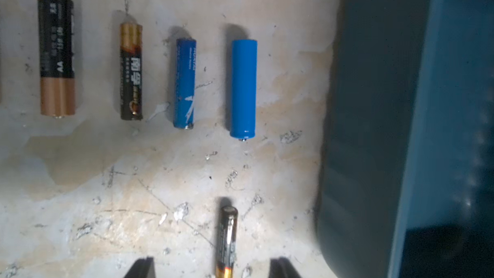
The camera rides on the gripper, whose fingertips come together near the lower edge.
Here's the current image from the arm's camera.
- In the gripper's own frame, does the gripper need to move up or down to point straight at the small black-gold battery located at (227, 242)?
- Down
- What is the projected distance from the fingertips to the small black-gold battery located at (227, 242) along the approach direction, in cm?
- About 4.4 cm
